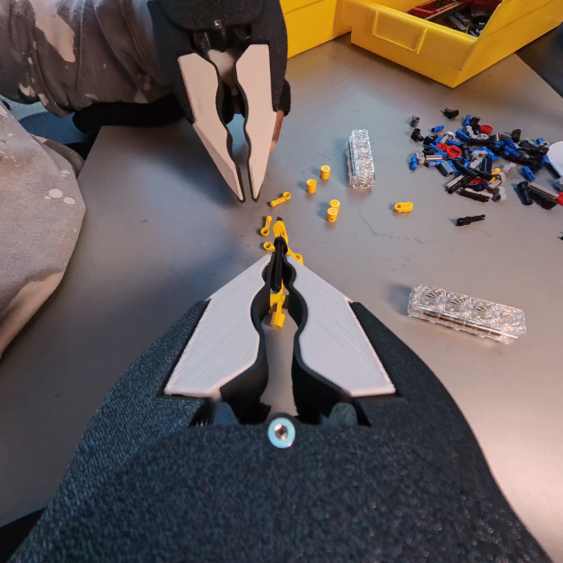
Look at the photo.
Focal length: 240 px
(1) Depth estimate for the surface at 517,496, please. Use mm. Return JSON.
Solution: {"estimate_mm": 130}
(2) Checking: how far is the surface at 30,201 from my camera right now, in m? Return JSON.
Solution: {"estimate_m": 0.194}
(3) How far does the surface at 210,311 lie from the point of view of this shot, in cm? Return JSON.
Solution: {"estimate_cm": 9.2}
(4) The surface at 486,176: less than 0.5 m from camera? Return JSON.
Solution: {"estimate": true}
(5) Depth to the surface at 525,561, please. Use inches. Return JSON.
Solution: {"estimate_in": 1.5}
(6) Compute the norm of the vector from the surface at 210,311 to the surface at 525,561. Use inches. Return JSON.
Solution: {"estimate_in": 3.6}
